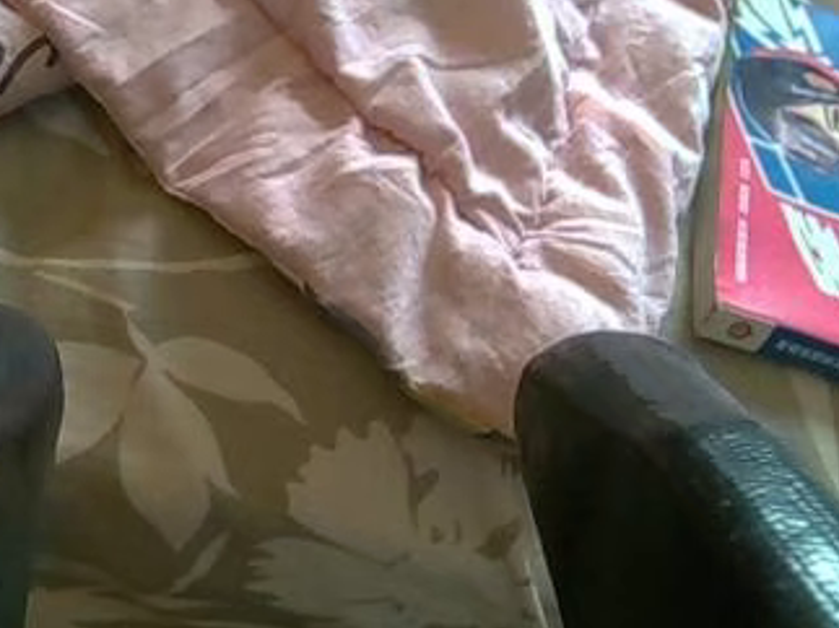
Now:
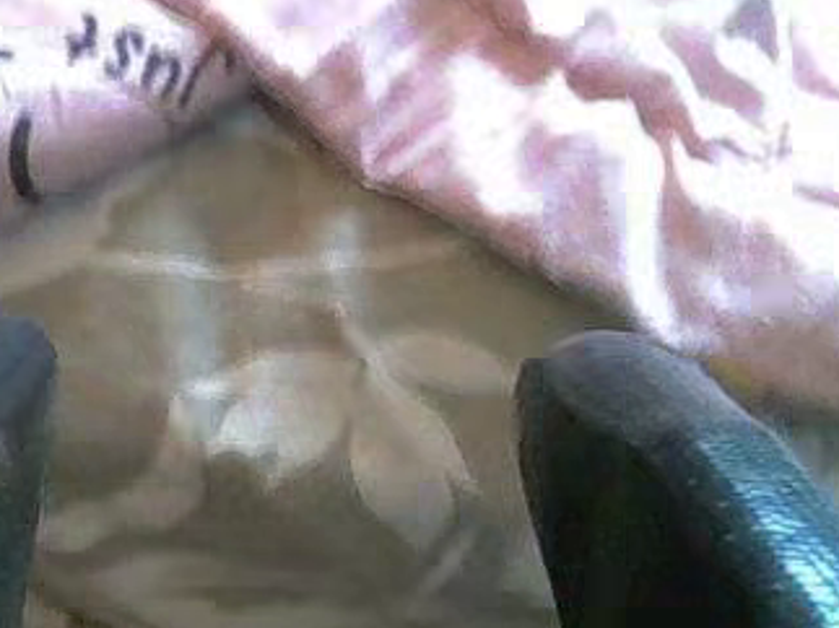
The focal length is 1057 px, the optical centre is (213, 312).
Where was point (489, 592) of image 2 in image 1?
[238, 593]
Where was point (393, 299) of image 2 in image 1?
[177, 305]
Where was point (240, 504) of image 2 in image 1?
hidden
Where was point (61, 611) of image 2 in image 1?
out of view
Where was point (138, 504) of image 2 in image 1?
out of view
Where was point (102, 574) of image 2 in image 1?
out of view
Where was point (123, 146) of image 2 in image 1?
out of view
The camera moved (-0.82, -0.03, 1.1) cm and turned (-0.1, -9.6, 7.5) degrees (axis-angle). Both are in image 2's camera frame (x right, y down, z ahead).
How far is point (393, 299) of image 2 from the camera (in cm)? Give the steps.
Same point in image 1: (177, 305)
Lens distortion: small
Corrected for the turn = (177, 305) rotated by (0.1, 9.6, -7.5) degrees = (354, 296)
Parallax in x = 354 - 393 = -39 px
Pixels from centre = 354 - 213 = 141 px
Depth = (focal length · move right - pixels from centre · move ahead) / parallax = (1057 · (-0.82) - 141 · 1.1) / (-39) = (-866.74 - 155.1) / (-39) = -1021.84 / (-39) = 26.2 cm
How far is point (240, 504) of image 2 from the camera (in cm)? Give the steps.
Same point in image 1: hidden, so can't triangulate
Estimated depth ≈ 28.1 cm
